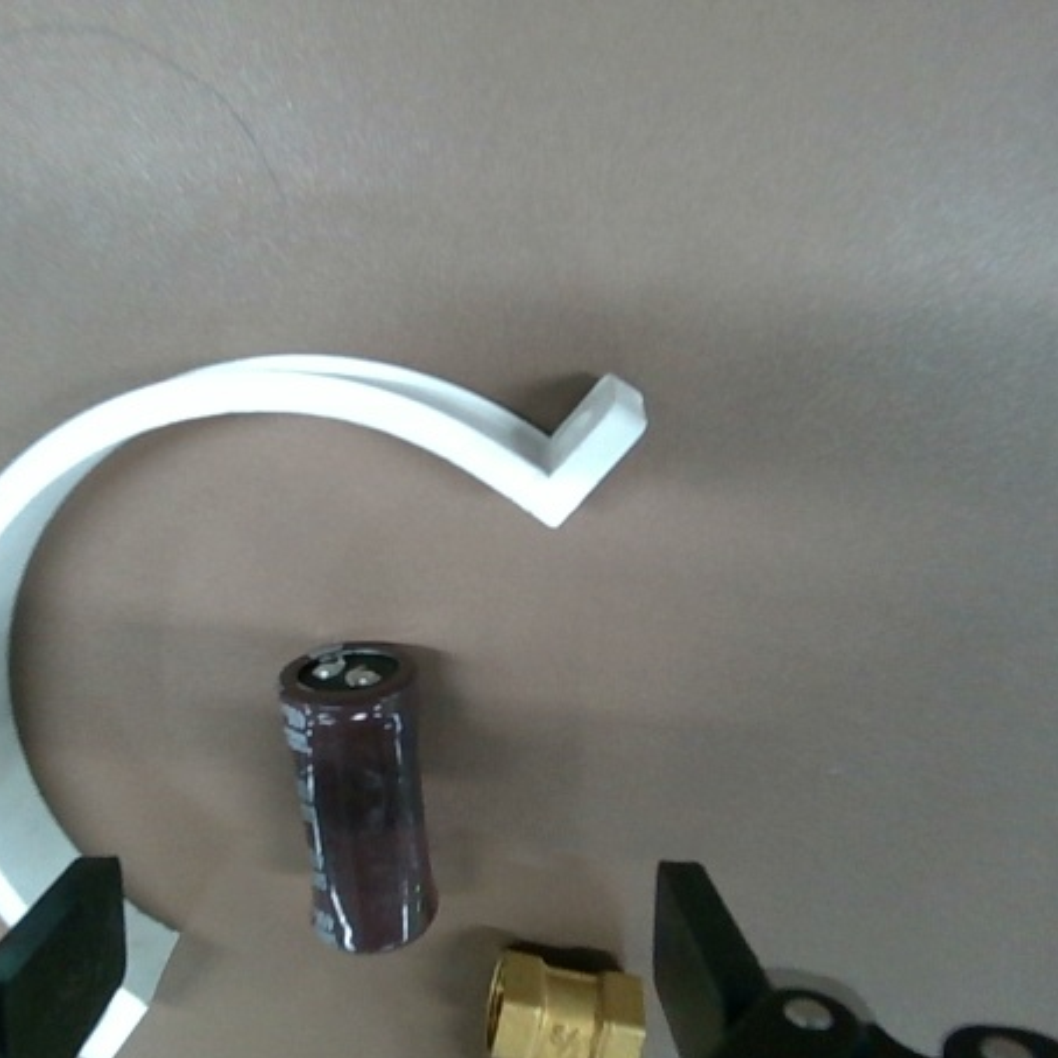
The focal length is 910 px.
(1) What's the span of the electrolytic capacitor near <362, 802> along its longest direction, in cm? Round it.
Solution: 7
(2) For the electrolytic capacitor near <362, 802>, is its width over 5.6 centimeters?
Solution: No
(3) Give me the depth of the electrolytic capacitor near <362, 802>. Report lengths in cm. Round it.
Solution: 18
